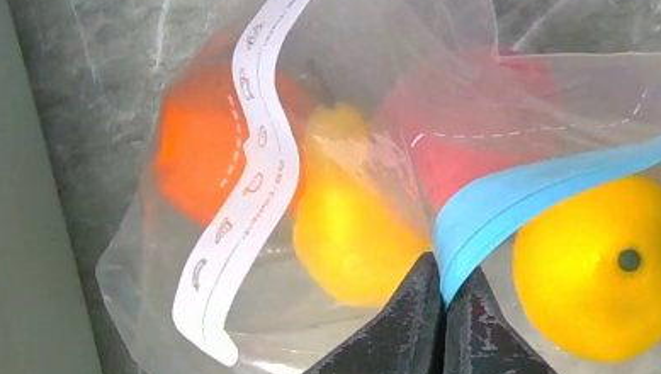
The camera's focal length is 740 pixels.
For this image, is the spot at (90, 344) less than 90cm away from the camera?
1. Yes 2. No
1
What's the distance from my viewpoint to the yellow round toy fruit at (604, 267)?
1. 11.4cm 2. 21.0cm
2
Let me know whether the spot at (165, 107) is farther from the camera than 50cm.
1. No 2. Yes
1
What's the range from the camera to the spot at (408, 303)?
1. 11.2cm 2. 5.4cm
1
